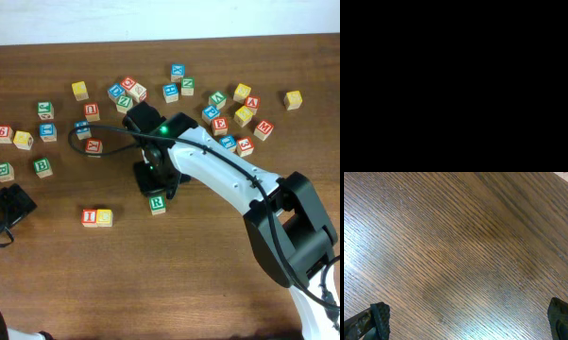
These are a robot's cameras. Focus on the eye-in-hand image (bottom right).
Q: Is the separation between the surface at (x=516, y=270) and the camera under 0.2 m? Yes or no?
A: yes
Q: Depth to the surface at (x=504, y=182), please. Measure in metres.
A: 0.098 m
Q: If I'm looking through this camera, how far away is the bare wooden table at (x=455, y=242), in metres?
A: 0.109 m
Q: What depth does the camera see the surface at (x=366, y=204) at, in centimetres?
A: 11.0 cm
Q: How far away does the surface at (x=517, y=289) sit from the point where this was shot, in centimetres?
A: 11.2 cm
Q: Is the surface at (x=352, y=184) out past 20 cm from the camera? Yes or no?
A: no
